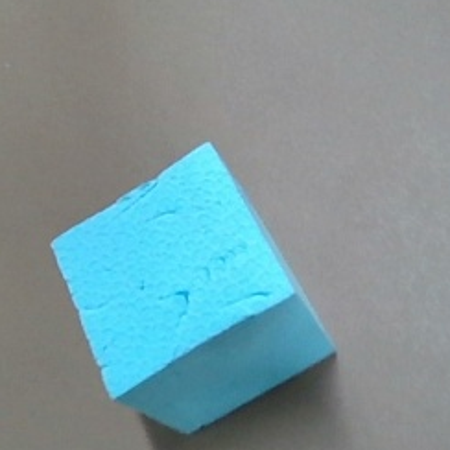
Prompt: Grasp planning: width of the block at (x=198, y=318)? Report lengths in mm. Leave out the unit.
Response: 61

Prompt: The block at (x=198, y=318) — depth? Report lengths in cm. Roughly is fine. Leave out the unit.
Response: 20

